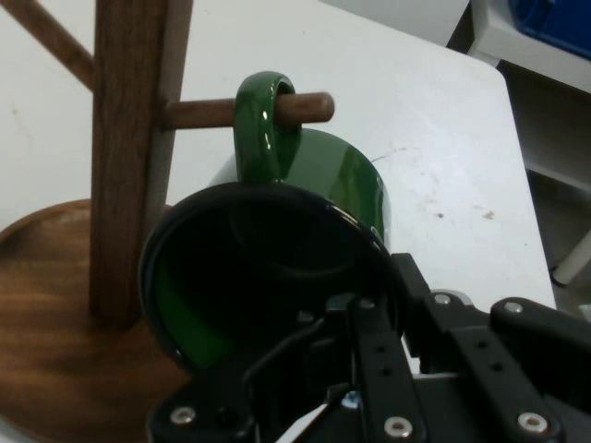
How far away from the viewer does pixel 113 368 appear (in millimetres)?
247

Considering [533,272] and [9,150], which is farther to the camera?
[533,272]

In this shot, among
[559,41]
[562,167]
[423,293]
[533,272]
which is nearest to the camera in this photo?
[423,293]

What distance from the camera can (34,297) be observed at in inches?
10.27

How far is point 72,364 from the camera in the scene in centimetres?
24.6

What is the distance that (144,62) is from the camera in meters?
0.160

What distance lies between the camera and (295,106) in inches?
6.91

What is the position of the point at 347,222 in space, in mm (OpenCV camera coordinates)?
(15, 1, 160)

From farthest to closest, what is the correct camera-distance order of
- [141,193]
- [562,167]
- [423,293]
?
[562,167] → [141,193] → [423,293]

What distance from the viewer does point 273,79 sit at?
0.178 metres

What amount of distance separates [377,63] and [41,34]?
1.464 ft

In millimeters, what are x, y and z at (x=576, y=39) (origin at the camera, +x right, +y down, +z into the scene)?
(511, -331, 1026)

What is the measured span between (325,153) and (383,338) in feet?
0.283

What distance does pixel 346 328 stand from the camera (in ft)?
0.488

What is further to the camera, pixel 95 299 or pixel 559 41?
pixel 559 41

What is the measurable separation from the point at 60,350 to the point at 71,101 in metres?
0.215

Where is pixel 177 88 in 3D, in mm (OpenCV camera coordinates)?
(-37, -42, 177)

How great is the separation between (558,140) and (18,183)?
1305 millimetres

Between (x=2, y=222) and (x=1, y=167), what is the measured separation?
1.77 inches

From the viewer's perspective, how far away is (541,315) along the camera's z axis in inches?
5.54

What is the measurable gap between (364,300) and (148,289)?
7.3 centimetres

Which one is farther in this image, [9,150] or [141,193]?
[9,150]

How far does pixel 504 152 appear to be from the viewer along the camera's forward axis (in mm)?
521
